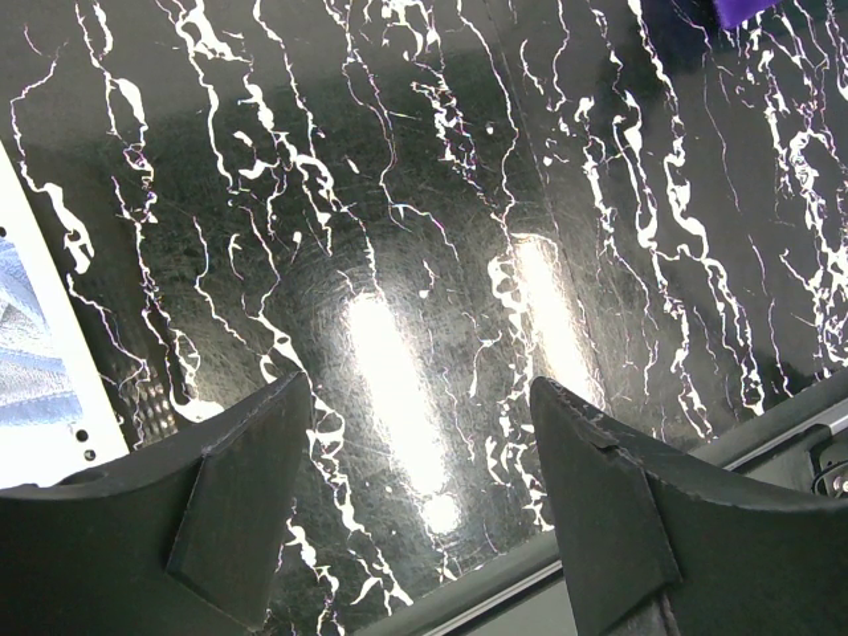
Input: How far apart sideways are the gripper tips and the light blue towel near (36, 394), and in what direction? Answer in centimetres. Format: JSON Positive means right.
Output: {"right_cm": -20.2}
Input: Guess how far the light blue towel near (36, 394) is from the lens. Answer in centimetres. Format: JSON
Output: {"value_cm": 26.7}
